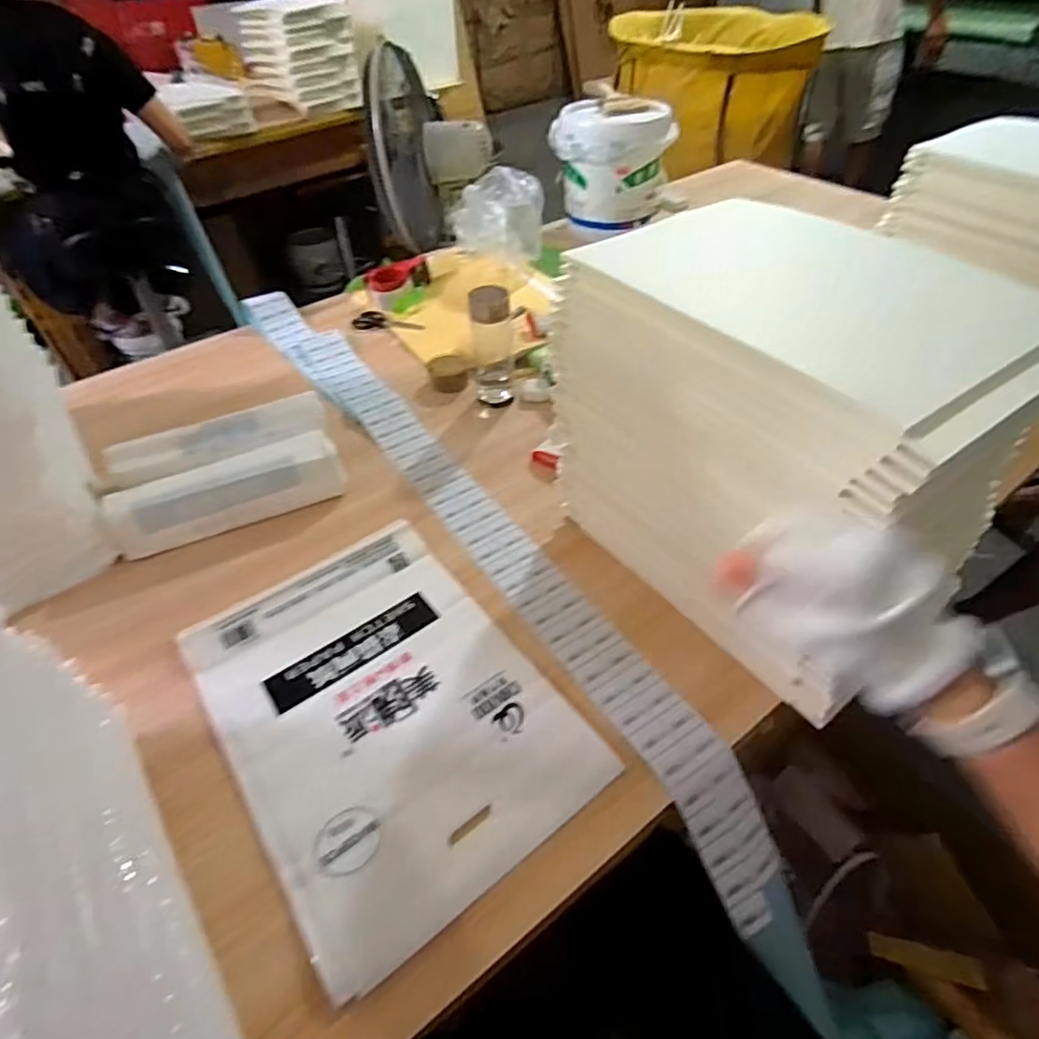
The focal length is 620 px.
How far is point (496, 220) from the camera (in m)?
1.264
